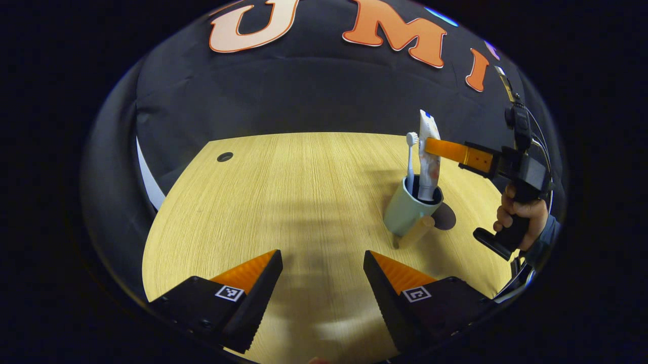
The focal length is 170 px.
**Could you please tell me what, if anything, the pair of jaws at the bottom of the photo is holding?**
Nothing; the jaws are open.

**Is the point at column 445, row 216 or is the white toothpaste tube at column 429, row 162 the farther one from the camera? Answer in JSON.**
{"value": "point at column 445, row 216"}

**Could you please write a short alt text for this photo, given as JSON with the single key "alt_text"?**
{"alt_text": "Fisheye view of a light wooden table with grippers and a cup, in front of a dark backdrop with large letters."}

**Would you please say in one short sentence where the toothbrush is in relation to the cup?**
The toothbrush is standing in the cup.

